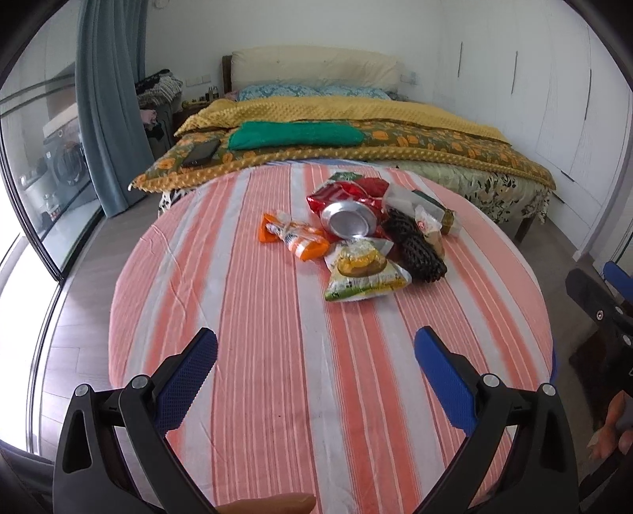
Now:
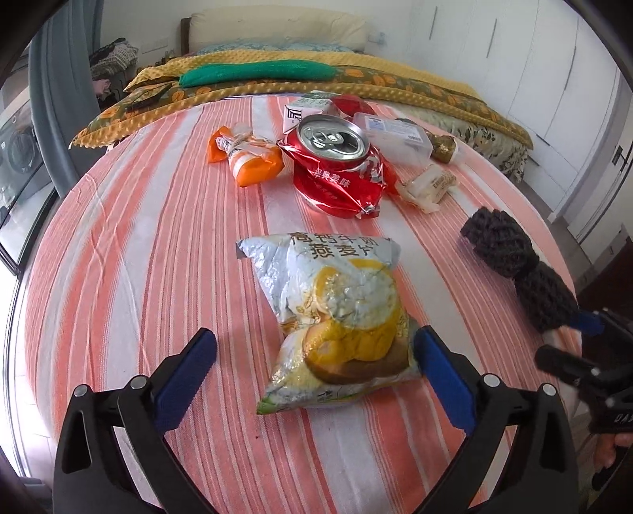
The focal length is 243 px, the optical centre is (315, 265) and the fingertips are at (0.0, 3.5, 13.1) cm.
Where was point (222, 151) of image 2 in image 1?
[273, 234]
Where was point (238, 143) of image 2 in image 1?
[288, 229]
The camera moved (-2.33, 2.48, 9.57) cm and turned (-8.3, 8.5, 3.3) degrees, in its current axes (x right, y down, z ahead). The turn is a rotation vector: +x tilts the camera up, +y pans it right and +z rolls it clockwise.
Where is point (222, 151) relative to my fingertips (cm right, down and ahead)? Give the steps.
Match in image 1: (273, 234)
Lens distortion: too large to triangulate
Depth ≈ 20.0 cm
Right of the camera ≈ -8.8 cm
Down from the camera ≈ -10.8 cm
Offset = (right, down, depth) - fingertips = (-8.8, -10.8, 20.0) - (0.0, 3.5, 13.1) = (-8.8, -14.3, 6.9) cm
If I closed now, would that point be between the fingertips? no
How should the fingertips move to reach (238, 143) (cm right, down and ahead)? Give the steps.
Match in image 1: (288, 229)
Lens distortion: too large to triangulate
Depth ≈ 18.6 cm
Right of the camera ≈ -6.8 cm
Down from the camera ≈ -10.6 cm
Offset = (right, down, depth) - fingertips = (-6.8, -10.6, 18.6) - (0.0, 3.5, 13.1) = (-6.8, -14.1, 5.5) cm
If I closed now, would that point be between the fingertips? no
